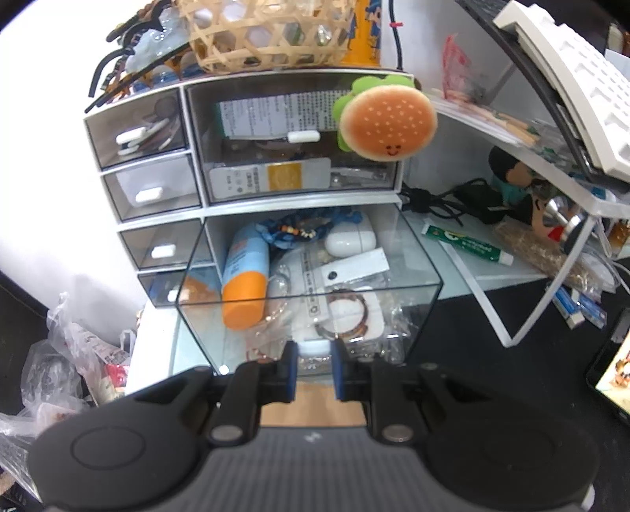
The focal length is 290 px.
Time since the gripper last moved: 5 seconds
Do you think the burger plush at <388, 120> or the white drawer cabinet at <398, 185> is closer to the camera? Format: JSON
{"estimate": "burger plush"}
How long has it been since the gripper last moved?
5 seconds
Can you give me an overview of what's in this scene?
A small white cabinet with clear drawers stands on a dark desk, with a woven basket on top and a burger-shaped decoration on its front. To the right, a white stand holds a keyboard, with a green tube and other small items around it. Crumpled plastic bags sit at the lower left, and a black two-fingered gripper reaches in from the bottom.
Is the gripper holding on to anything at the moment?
No, it looks empty.
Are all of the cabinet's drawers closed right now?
No, the large lower drawer is pulled open.
How far does the white case at <349, 240> lie from the point of view of this shot? Answer in mm. Format: JSON
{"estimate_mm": 218}
